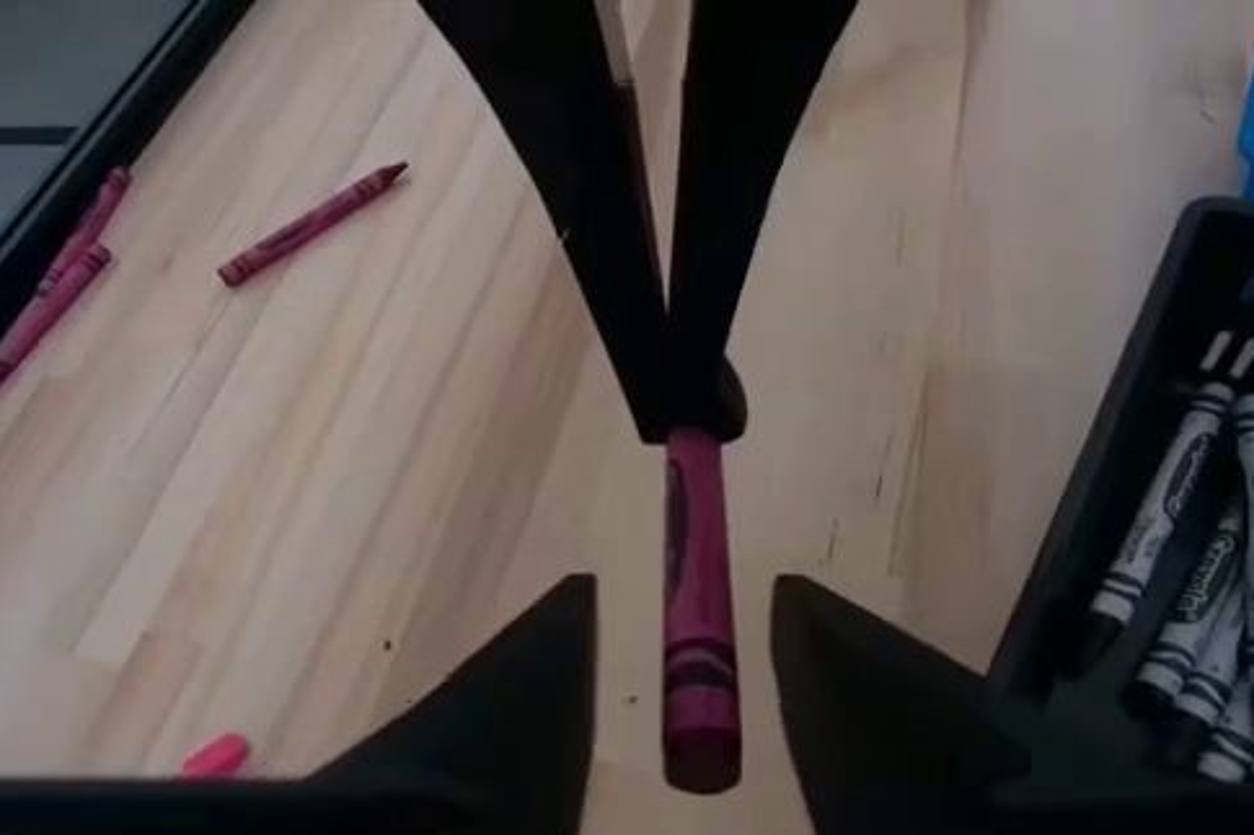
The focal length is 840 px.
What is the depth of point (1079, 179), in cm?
28.1
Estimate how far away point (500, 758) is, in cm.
6.1
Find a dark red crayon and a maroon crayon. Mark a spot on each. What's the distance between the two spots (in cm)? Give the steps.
Dark red crayon: at (368, 190), depth ~ 35.8 cm
Maroon crayon: at (45, 308), depth ~ 36.3 cm
Gap in the image plane ~ 15.2 cm
Depth gap = 36.3 - 35.8 = 0.5 cm
Distance = sqrt(gap in the image plane**2 + depth gap**2) = sqrt(15.2**2 + 0.5**2) = 15.2 cm
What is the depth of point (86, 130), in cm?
41.0
